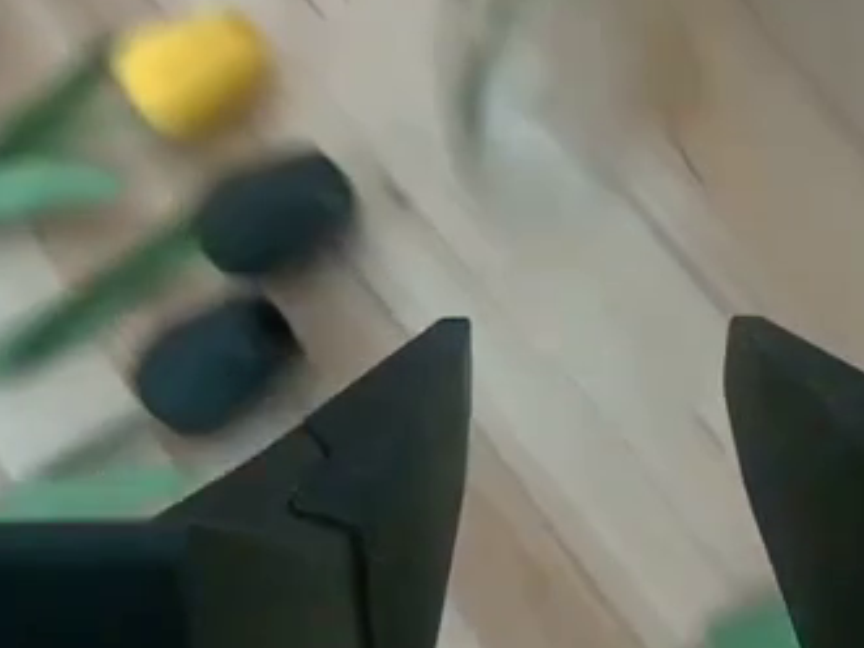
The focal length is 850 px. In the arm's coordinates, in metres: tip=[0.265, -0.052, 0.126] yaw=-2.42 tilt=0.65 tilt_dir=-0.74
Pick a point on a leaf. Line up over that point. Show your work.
Leaf: pixel (14, 189)
Where the gripper would land: (598, 407)
Error right in the image ≈ -0.181 m
Error up in the image ≈ 0.066 m
Image right, in the arm's axes = (cos(yaw), sin(yaw)) = (cos(-2.42), sin(-2.42)) = (-0.751, -0.661)
Image up, in the arm's axes = (-sin(yaw), cos(yaw)) = (0.661, -0.751)
Move = error right × image right + error up × image up = -0.181 × (-0.751, -0.661) + 0.066 × (0.661, -0.751) = (0.180, 0.070) m
New position = tip + move = (0.265, -0.052) + (0.180, 0.070) = (0.445, 0.018) m
Distance to move = √(0.180² + 0.070²) = 0.193 m
Lined up before the move (within 0.02 m)? 0.193 ≥ 0.02, so no
